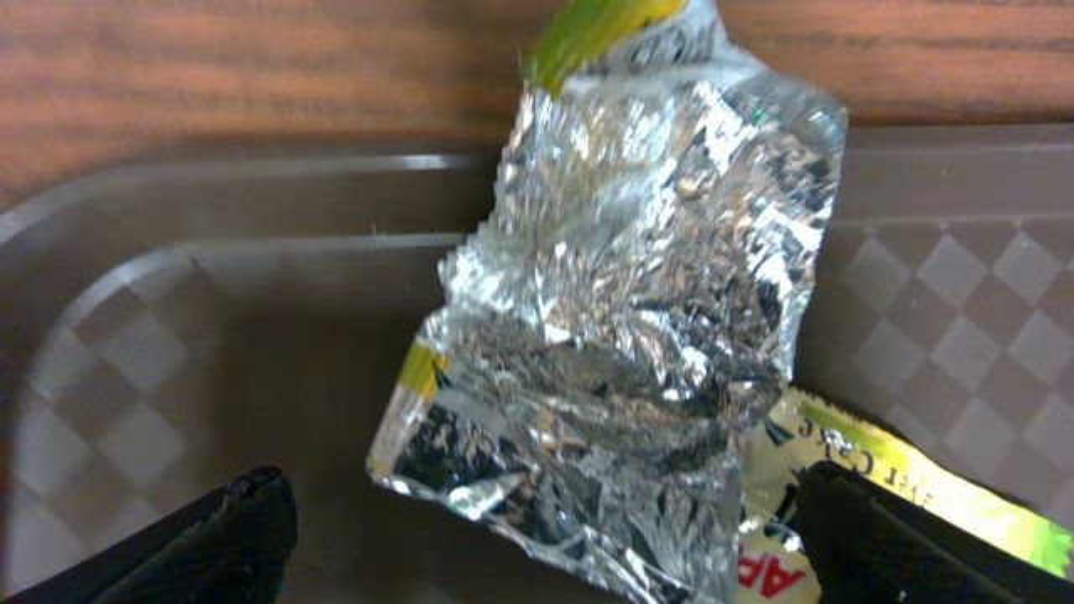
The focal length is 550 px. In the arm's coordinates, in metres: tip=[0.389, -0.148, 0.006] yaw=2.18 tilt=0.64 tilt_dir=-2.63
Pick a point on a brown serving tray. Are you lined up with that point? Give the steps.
Brown serving tray: at (222, 287)
Where the gripper would land if lowered straight down: (535, 495)
Error right in the picture ≈ -0.064 m
Error up in the picture ≈ 0.039 m
Picture right, in the arm's axes = (cos(yaw), sin(yaw)) = (cos(2.18), sin(2.18)) = (-0.572, 0.820)
Picture up, in the arm's axes = (-sin(yaw), cos(yaw)) = (-0.820, -0.572)
Move = error right * picture right + error up * picture up = -0.064 * (-0.572, 0.820) + 0.039 * (-0.820, -0.572) = (0.005, -0.075) m
Target = tip + move = (0.389, -0.148) + (0.005, -0.075) = (0.394, -0.223) m
Length of the move = sqrt(0.005^2 + (-0.075)^2) = 0.075 m
Lined up (within 0.02 m)? 0.075 >= 0.02, so no
